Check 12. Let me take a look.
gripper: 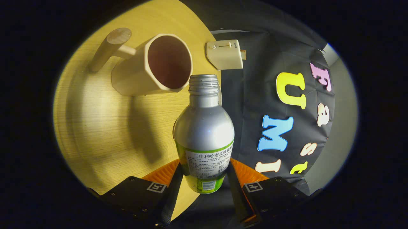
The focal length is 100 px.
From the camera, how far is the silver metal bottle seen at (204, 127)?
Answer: approx. 8.3 centimeters
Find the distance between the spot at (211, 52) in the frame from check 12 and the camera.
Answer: approx. 40.8 centimeters
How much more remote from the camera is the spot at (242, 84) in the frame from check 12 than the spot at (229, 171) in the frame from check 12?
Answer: approx. 60.3 centimeters
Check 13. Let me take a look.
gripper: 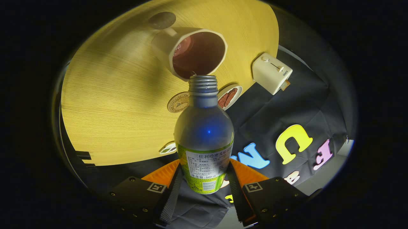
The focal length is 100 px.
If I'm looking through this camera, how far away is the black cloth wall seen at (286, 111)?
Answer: approx. 60.6 centimeters
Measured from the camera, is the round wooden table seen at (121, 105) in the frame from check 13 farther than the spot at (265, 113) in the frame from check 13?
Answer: no
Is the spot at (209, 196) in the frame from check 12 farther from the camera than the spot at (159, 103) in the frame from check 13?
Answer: yes
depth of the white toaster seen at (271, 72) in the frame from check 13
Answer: approx. 35.4 centimeters
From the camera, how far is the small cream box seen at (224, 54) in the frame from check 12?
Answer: approx. 39.9 centimeters
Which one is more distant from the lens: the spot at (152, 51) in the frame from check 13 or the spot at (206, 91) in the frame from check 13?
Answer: the spot at (152, 51) in the frame from check 13
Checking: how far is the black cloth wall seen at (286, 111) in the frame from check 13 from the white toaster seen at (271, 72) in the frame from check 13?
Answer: approx. 43.5 centimeters
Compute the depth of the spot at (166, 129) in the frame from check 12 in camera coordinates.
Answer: approx. 24.9 centimeters
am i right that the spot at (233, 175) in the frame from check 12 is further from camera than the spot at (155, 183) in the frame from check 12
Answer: yes
